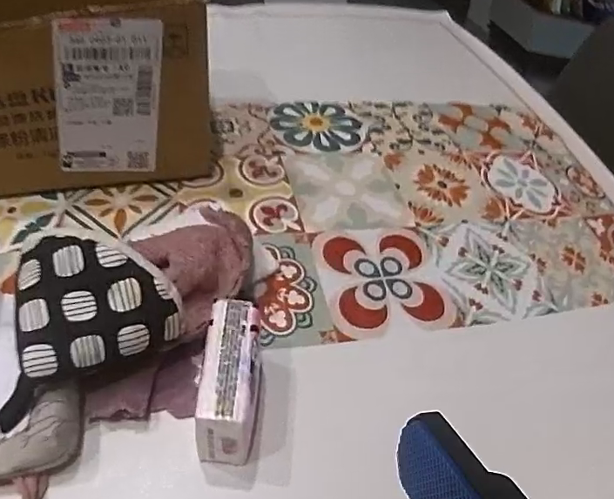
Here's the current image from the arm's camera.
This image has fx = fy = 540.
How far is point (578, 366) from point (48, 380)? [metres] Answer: About 0.341 m.
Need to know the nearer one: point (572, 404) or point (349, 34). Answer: That would be point (572, 404).
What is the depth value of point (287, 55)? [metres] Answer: 0.620 m.
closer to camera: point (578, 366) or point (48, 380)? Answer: That would be point (48, 380).
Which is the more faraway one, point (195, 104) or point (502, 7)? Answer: Point (502, 7) lies farther out.
